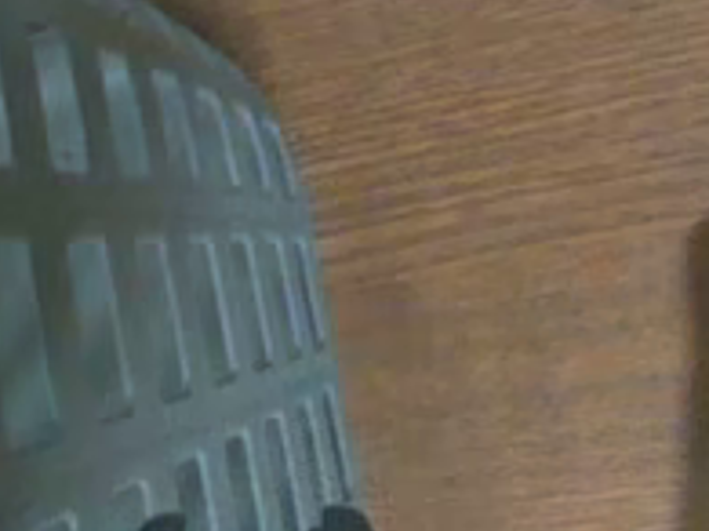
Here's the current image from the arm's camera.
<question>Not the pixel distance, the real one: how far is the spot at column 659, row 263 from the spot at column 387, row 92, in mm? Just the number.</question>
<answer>85</answer>
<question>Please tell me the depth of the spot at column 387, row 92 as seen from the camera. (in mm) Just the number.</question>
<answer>326</answer>
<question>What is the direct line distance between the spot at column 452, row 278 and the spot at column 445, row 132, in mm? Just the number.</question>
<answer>39</answer>
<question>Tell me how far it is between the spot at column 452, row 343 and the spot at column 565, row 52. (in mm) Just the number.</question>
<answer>83</answer>
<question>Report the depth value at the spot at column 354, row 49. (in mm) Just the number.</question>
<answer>328</answer>
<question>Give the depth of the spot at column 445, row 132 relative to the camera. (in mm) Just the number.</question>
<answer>321</answer>
